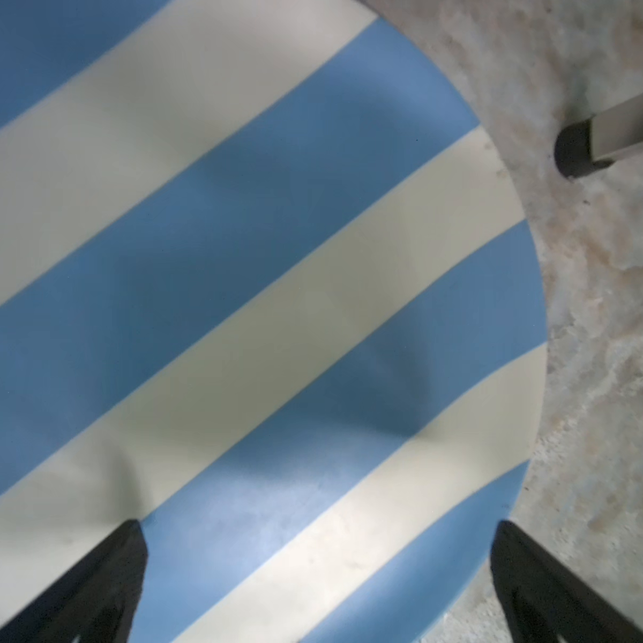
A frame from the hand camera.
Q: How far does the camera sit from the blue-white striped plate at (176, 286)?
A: 9.8 centimetres
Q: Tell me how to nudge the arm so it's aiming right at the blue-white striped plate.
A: Left 3.7 centimetres / up 5.3 centimetres
